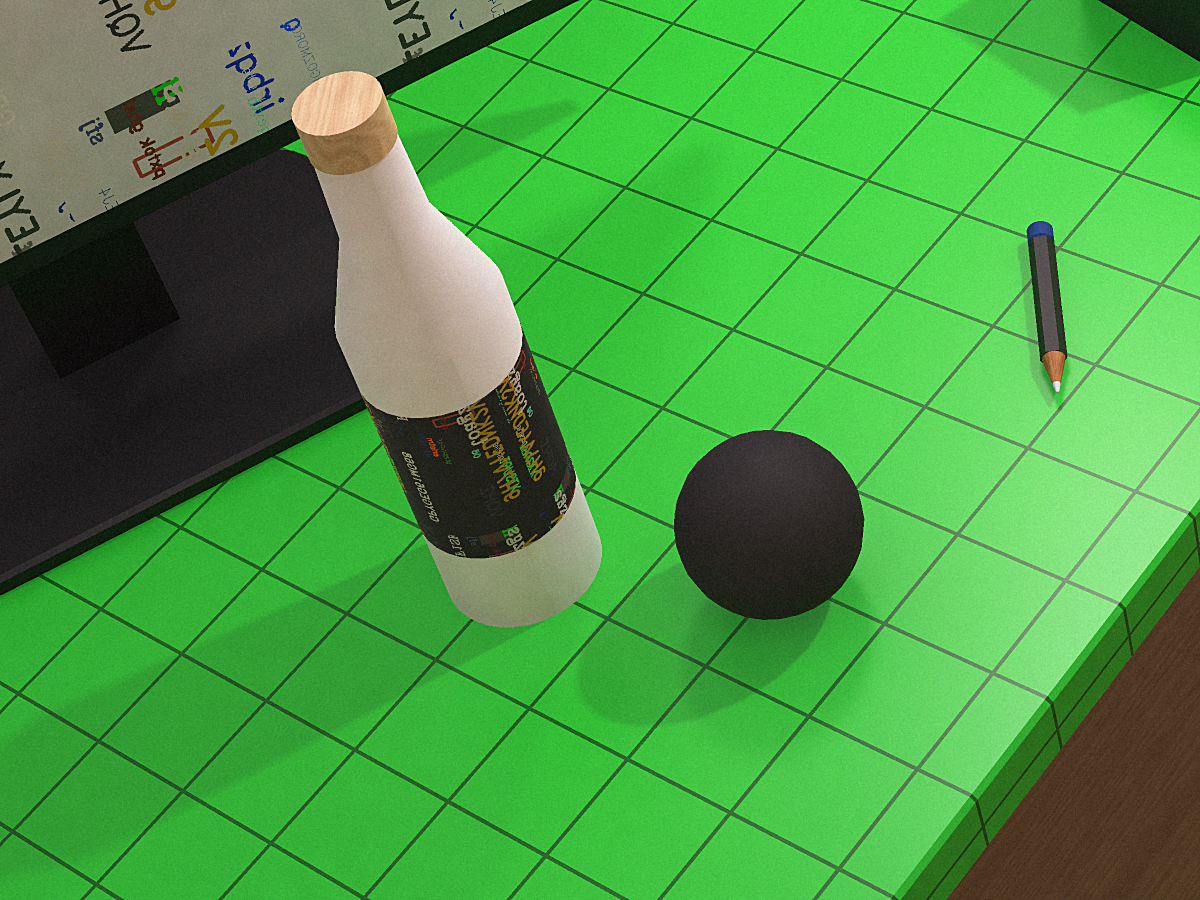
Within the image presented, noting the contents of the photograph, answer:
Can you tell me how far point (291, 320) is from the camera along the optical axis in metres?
1.208

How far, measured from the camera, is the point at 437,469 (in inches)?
40.18

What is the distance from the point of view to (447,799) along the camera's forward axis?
3.403 feet

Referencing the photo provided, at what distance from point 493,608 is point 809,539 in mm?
131

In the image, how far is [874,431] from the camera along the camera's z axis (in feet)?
3.624

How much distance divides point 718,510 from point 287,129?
27.5cm

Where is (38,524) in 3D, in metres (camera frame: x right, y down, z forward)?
(-0.221, 0.029, 1.164)

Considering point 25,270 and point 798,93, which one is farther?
point 798,93

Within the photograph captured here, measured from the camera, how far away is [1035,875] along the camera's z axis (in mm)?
1975

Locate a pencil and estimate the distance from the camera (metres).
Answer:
[1047,300], 1.115 metres

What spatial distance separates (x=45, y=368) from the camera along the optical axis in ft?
4.020

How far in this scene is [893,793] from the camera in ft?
3.260

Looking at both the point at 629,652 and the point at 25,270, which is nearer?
the point at 629,652

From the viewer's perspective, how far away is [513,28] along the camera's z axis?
119.4 cm

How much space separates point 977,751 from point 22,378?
45.0 cm

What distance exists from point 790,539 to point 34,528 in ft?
1.069

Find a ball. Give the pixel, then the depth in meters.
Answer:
[769,524], 1.008 meters

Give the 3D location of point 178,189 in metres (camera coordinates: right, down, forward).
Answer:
(-0.167, -0.103, 1.173)

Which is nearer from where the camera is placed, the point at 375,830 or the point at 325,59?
the point at 375,830
